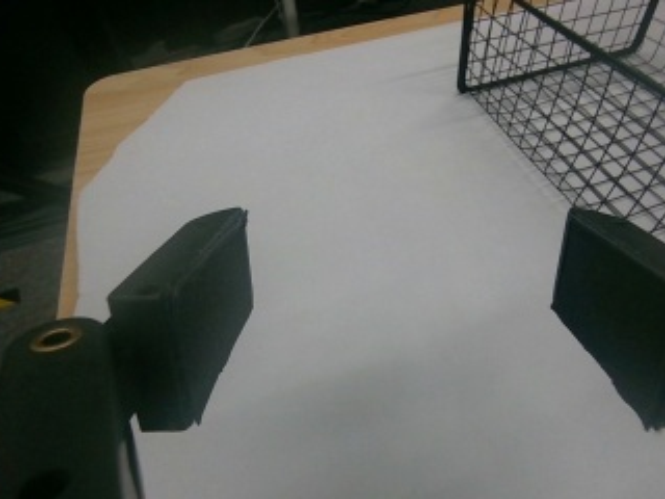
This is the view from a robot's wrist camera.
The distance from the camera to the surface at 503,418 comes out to 157 millimetres.
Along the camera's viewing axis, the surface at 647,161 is 241 millimetres out.
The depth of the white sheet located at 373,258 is 214 millimetres.
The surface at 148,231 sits 243 millimetres from the camera.
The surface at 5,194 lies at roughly 1226 millimetres from the camera.
